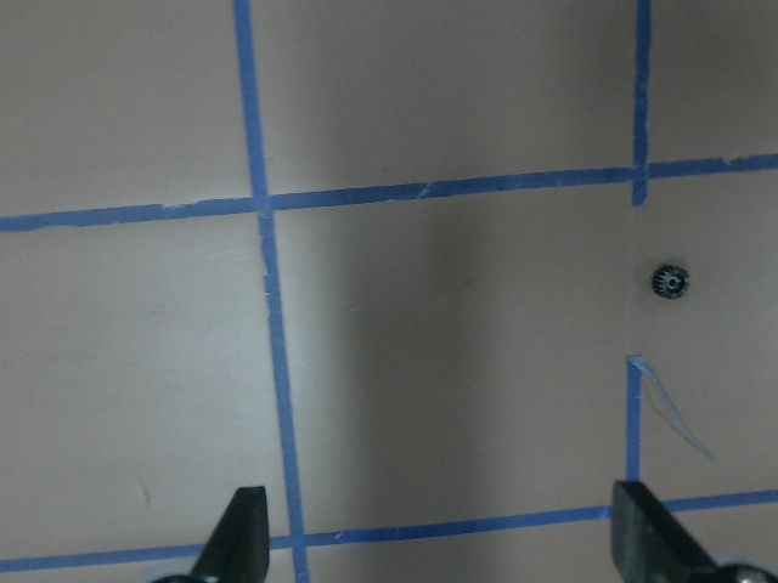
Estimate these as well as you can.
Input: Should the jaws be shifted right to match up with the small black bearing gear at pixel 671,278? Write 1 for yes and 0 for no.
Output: 1
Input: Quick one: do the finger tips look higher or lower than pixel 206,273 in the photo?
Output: The finger tips are lower in the photo.
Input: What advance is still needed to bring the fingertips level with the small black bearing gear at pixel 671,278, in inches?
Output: The axial distance from the jaws to the small black bearing gear at pixel 671,278 is 8.7 inches.
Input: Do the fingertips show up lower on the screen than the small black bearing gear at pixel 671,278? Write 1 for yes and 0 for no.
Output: 1.
